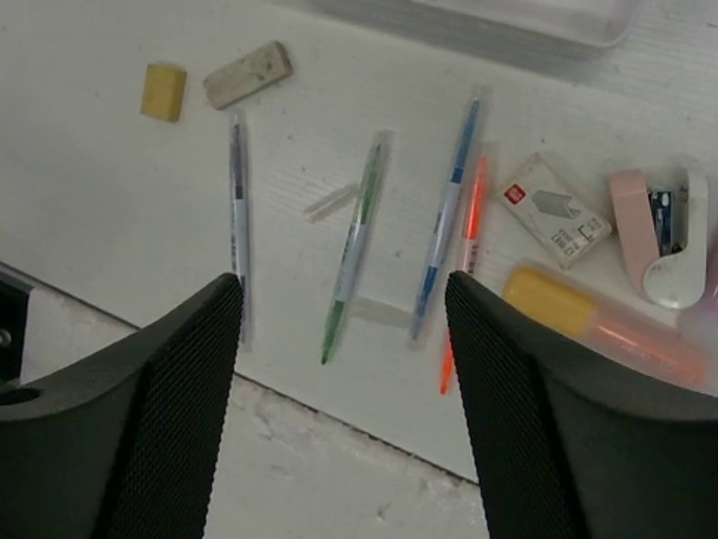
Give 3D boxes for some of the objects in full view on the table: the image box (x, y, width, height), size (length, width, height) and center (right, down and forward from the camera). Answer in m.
- pink stapler: [608, 166, 100, 143], [0.063, 0.039, 0.026], [0.142, -0.016, 0.280] m

